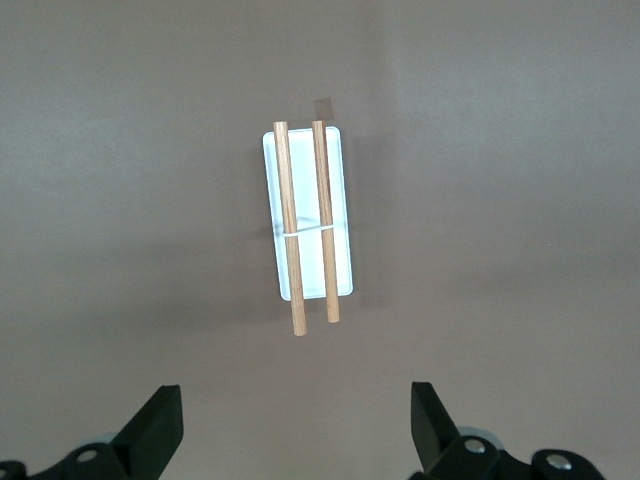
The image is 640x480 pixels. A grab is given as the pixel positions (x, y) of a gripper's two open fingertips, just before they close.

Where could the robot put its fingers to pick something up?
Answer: [[276, 232], [307, 229]]

